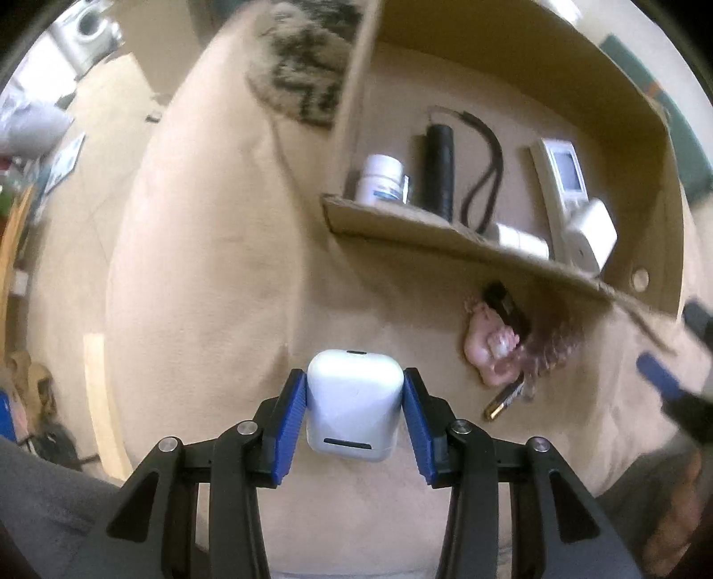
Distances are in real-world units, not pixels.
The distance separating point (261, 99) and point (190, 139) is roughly 68 millimeters.
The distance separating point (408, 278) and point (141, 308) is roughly 180 millimeters.
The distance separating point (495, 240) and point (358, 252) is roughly 91 millimeters.
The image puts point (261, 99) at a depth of 174 millimeters.
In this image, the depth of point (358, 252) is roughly 165 millimeters.
